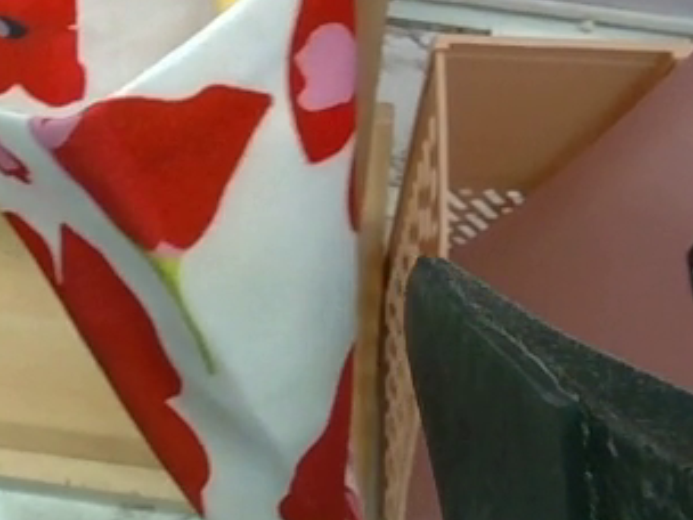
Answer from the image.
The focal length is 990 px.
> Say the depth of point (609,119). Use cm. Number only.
40.1
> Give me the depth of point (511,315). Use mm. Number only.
120
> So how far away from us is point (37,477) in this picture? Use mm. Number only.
512
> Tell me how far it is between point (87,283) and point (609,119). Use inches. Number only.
11.3
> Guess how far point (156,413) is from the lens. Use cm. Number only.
16.0
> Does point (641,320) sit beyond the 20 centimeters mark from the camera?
Yes
